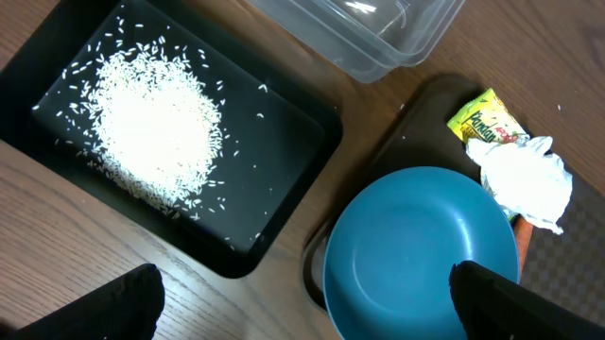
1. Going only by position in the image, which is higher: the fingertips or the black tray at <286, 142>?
The black tray at <286, 142>
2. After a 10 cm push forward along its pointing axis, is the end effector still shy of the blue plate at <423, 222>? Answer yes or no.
Yes
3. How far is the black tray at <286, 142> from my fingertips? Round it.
24 cm
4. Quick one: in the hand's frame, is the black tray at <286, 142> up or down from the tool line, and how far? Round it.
Down 4 cm
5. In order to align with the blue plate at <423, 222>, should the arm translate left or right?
Right
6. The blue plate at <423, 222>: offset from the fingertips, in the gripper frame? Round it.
Right 13 cm, then down 13 cm, then forward 21 cm
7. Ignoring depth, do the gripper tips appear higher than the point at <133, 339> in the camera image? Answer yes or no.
Yes
